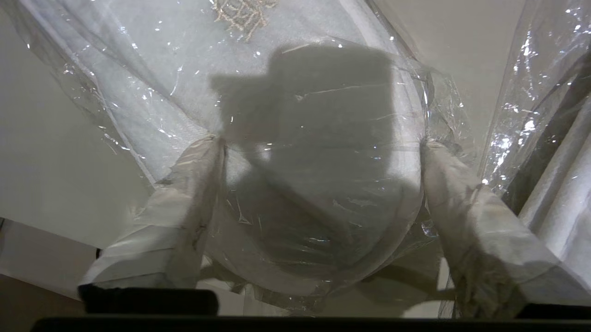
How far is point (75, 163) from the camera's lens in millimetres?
353

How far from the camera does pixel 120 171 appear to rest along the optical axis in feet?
1.133

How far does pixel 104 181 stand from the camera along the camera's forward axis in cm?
35.3
